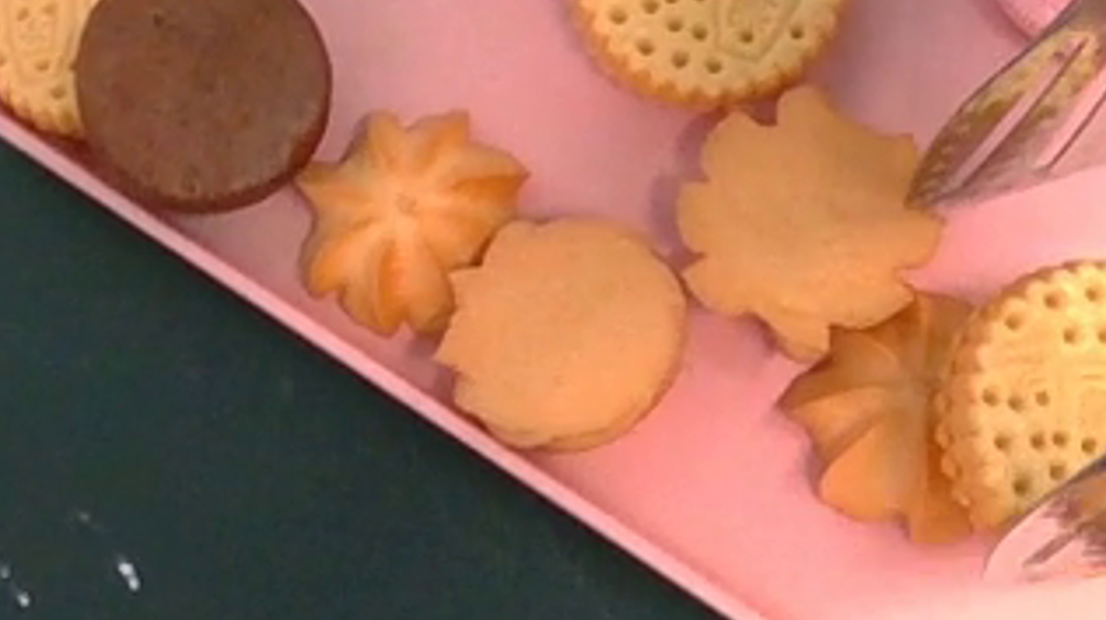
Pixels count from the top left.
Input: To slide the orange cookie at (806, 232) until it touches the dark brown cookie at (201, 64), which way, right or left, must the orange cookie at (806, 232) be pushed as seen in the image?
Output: left
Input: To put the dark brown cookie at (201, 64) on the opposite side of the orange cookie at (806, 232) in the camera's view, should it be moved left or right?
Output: right
